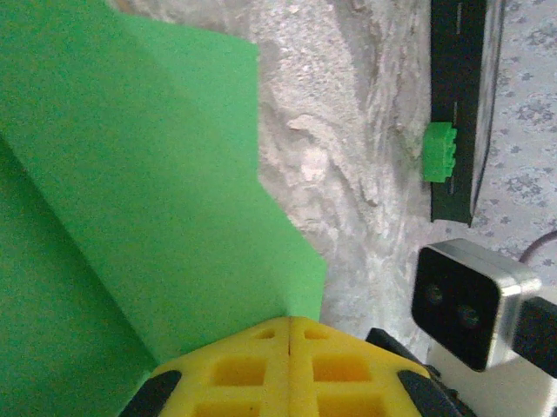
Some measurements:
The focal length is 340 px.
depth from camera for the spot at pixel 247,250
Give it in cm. About 8.2 centimetres
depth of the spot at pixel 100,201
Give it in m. About 0.063 metres
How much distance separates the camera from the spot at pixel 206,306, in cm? About 7.6 centimetres
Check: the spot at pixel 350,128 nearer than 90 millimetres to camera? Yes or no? No
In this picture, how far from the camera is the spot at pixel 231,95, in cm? About 9.4 centimetres
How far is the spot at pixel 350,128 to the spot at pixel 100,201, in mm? About 136 millimetres
